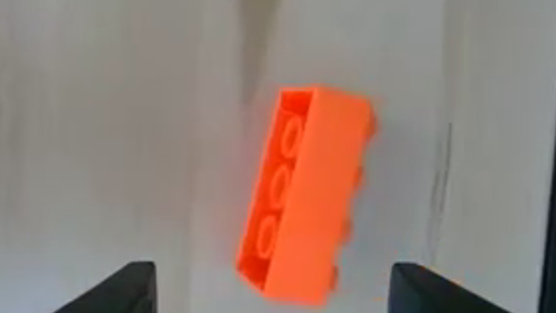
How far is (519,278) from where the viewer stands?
9.90 inches

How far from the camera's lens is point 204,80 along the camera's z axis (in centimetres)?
20.6

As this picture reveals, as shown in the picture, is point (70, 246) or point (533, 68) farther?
point (533, 68)

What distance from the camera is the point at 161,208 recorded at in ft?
0.672

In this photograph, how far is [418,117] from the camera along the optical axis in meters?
0.231

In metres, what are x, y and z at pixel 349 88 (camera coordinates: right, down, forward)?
(0.024, -0.023, 0.222)

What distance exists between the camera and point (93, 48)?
0.194m

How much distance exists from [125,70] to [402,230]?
112mm

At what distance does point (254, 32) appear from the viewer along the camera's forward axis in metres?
0.210

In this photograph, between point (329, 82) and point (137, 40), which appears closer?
point (137, 40)

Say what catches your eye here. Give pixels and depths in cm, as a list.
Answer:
- red-orange block (301, 195): 18.4 cm

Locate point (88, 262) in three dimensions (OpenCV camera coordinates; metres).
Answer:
(-0.061, 0.034, 0.199)

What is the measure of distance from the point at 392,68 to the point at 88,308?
0.165 meters

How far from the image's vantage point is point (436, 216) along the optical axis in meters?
0.237

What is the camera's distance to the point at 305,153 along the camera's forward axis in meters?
0.184

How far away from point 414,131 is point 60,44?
12.3cm

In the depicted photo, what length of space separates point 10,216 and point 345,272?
4.50 inches

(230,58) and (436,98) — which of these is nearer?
(230,58)
